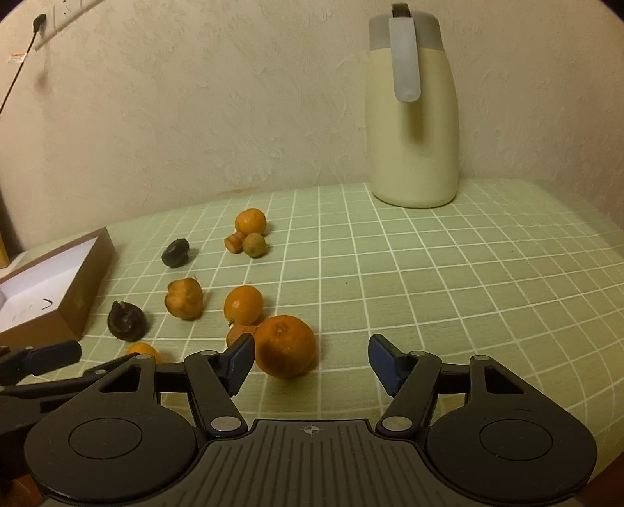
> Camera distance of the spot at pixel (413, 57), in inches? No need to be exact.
9 in.
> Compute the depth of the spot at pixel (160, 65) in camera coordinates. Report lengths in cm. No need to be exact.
36 cm.
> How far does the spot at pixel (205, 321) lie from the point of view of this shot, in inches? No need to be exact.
10 in.
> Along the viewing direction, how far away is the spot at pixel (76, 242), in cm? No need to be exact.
36 cm.
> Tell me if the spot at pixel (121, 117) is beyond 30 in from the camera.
No.
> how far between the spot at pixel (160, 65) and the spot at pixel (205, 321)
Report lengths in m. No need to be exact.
0.44 m.
